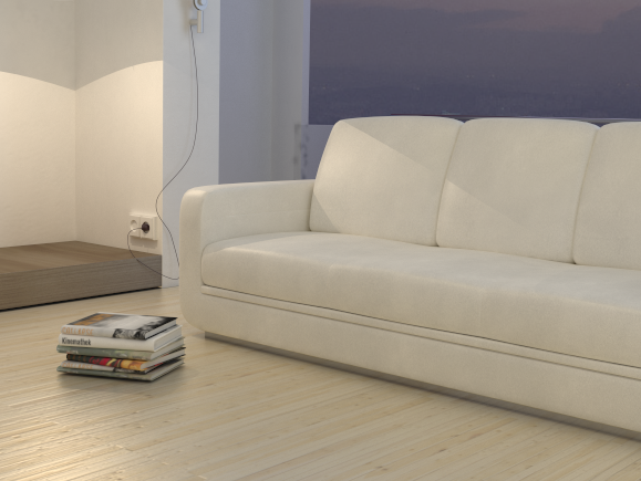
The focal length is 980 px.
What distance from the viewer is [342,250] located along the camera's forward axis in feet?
11.3

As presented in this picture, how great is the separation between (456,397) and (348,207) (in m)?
1.16

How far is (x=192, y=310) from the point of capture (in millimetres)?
3772

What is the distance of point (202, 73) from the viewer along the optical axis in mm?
4850

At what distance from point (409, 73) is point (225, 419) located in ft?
28.0

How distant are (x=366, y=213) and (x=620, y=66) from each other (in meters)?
7.82

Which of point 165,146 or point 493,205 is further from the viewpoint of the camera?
point 165,146

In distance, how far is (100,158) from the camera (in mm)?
5062

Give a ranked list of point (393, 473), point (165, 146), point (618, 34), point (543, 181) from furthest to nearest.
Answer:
point (618, 34) → point (165, 146) → point (543, 181) → point (393, 473)

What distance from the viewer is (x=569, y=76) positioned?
10791 mm

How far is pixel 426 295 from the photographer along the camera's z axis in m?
3.00

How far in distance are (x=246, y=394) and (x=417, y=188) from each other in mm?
1131

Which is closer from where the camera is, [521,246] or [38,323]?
[521,246]

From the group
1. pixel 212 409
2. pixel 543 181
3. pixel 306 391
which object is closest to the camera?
pixel 212 409

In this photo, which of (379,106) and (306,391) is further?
(379,106)

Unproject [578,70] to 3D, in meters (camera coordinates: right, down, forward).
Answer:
(2.89, -1.91, 10.78)

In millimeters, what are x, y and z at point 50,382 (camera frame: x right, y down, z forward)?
(-836, 440, 3152)

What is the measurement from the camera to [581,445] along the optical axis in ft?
8.42

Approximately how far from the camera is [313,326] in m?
3.35

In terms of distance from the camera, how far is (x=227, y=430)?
2.68 meters

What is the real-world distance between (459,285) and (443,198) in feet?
2.57

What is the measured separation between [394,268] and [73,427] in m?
1.07

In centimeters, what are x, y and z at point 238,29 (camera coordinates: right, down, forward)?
(-62, -161, 750)
